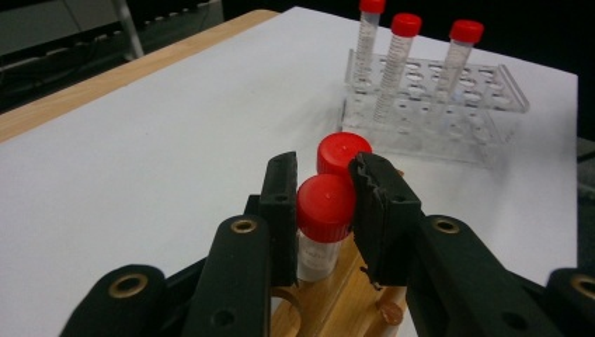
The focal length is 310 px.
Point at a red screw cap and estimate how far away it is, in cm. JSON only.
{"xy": [406, 25], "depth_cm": 23.1}
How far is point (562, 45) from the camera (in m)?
0.852
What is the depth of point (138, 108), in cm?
36.3
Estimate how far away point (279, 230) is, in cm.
7.6
